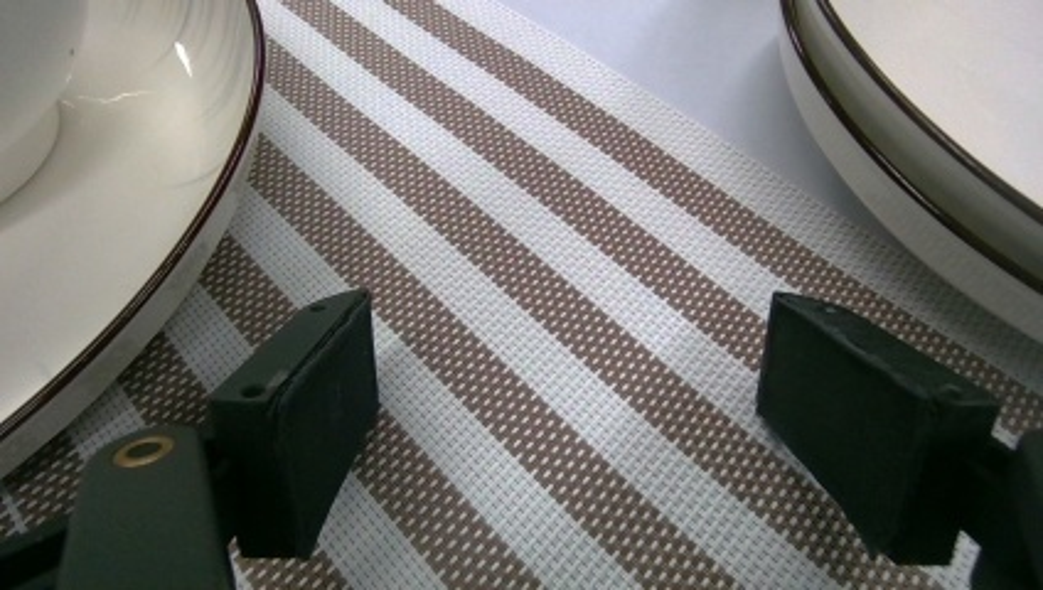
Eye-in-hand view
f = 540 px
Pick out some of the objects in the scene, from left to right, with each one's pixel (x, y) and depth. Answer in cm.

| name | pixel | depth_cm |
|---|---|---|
| white plate | [138, 188] | 11.9 |
| striped woven placemat | [571, 279] | 11.6 |
| white plate | [923, 109] | 12.9 |

